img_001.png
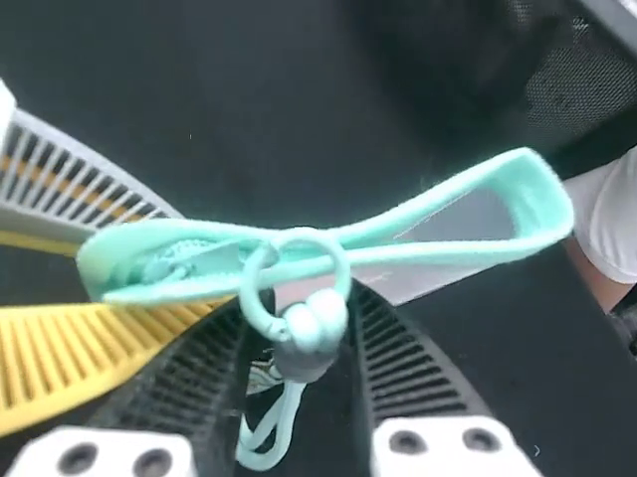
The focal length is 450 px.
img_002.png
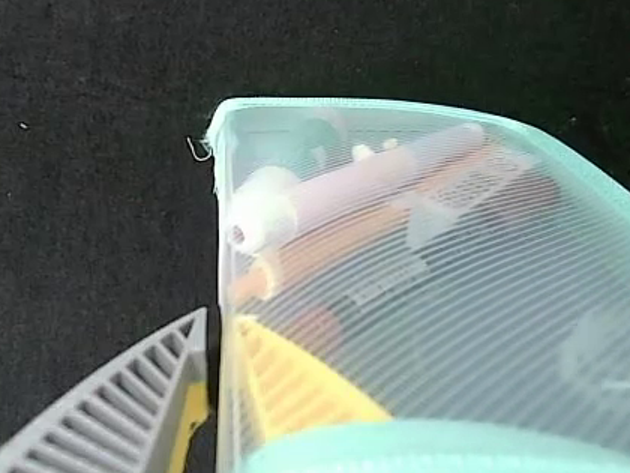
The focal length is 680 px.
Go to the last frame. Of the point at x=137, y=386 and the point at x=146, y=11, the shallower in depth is the point at x=137, y=386.
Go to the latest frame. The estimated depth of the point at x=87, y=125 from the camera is 23 centimeters.
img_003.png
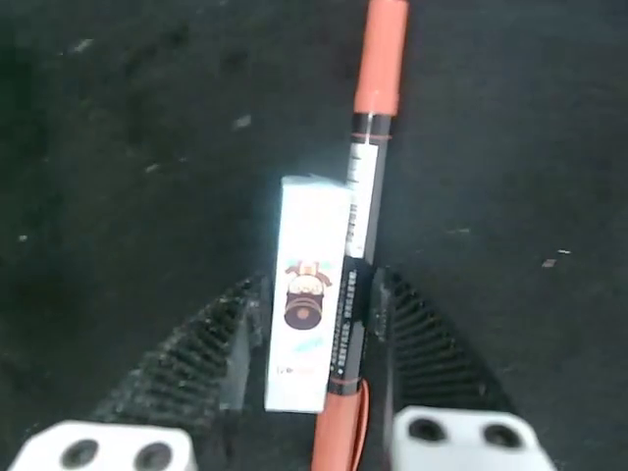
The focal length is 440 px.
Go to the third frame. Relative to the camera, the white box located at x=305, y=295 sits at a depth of 11 centimeters.
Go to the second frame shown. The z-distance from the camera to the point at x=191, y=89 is 23 centimeters.
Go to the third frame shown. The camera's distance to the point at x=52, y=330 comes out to 13 centimeters.
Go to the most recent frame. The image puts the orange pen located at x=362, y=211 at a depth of 12 centimeters.
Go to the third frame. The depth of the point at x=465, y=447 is 7 centimeters.
